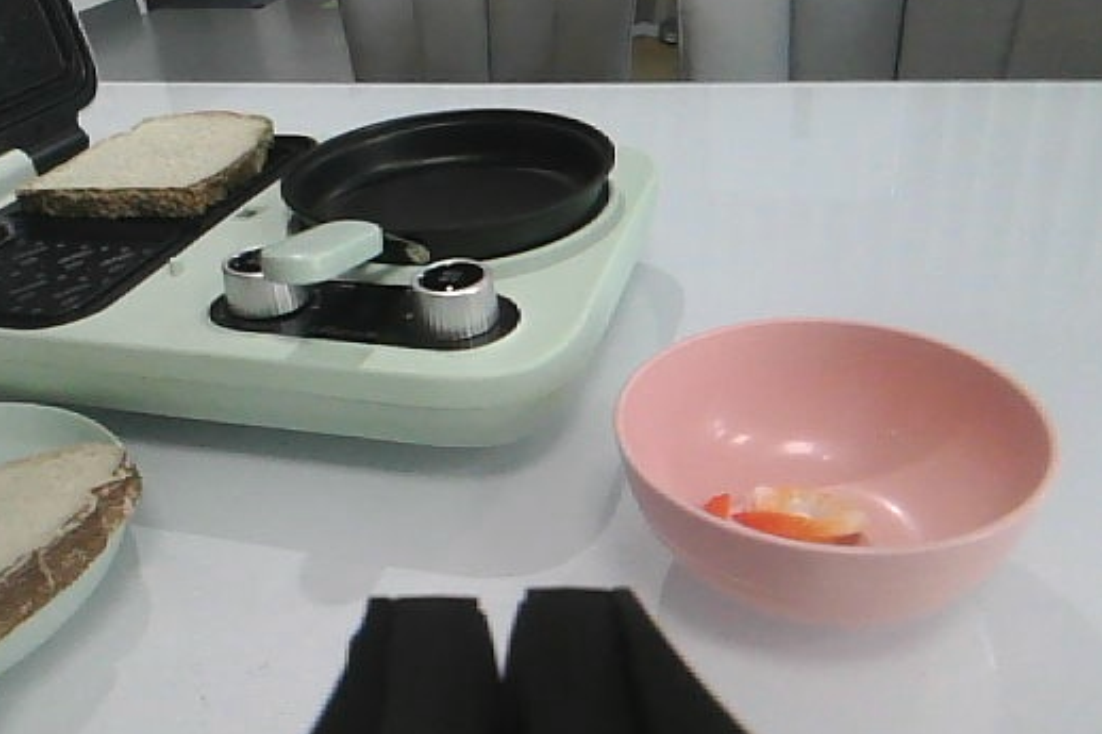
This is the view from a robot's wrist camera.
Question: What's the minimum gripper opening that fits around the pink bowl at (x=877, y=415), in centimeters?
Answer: 12.1cm.

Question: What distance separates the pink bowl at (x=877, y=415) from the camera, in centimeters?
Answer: 38.1cm.

